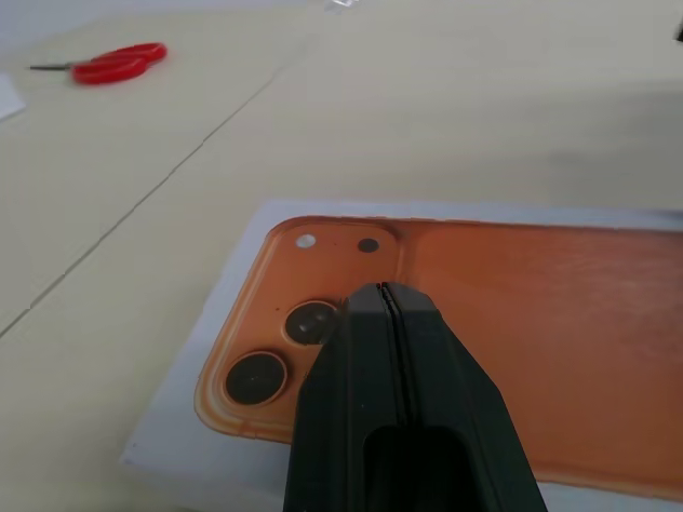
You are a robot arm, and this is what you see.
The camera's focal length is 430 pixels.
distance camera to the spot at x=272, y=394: 9.5 centimetres.
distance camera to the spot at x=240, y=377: 10.0 centimetres.
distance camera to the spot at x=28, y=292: 17.3 centimetres.
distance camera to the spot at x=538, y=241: 12.5 centimetres.
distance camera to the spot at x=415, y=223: 13.9 centimetres.
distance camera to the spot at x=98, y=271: 17.8 centimetres.
